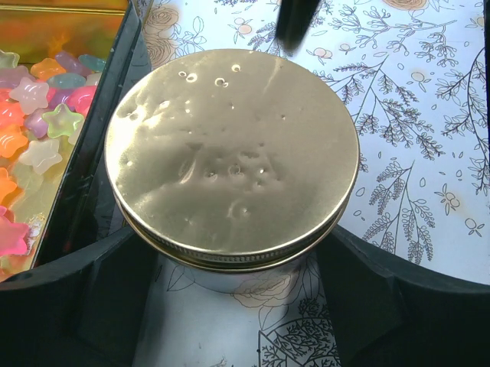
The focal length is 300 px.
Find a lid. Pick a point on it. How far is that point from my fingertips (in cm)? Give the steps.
Where the fingertips would meet: pixel (236, 222), depth ≈ 14.9 cm
Lid: pixel (232, 147), depth ≈ 9.3 cm
Forward = object depth - fingertip depth = 9.3 - 14.9 = -5.6 cm
Right of the fingertips ≈ -0.1 cm
Down from the fingertips ≈ -3.0 cm
Total distance = √(forward² + right² + down²) = √((-5.6)² + (-0.1)² + (-3.0)²) = 6.4 cm
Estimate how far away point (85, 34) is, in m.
0.180
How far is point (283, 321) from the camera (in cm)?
13.3
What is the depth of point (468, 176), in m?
0.169
